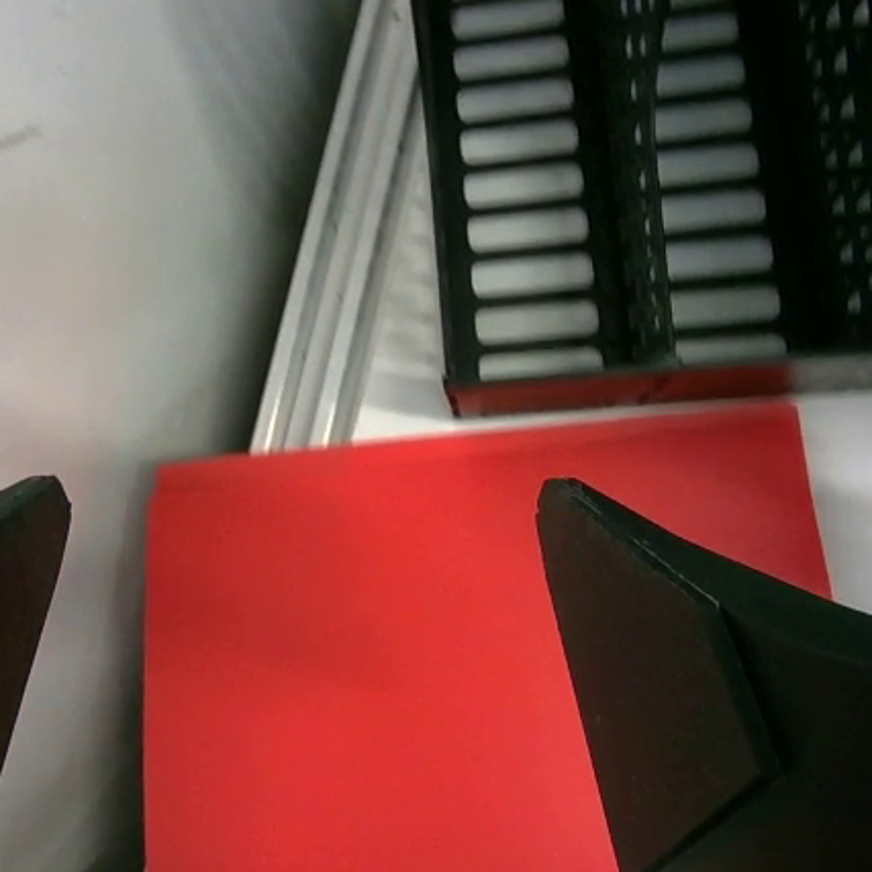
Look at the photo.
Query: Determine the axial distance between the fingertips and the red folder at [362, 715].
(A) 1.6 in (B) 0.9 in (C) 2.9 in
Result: (A) 1.6 in
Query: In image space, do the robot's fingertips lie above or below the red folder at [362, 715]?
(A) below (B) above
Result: (B) above
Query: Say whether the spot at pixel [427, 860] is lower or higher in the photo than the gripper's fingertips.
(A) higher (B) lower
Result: (B) lower
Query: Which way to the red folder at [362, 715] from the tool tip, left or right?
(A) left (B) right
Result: (B) right
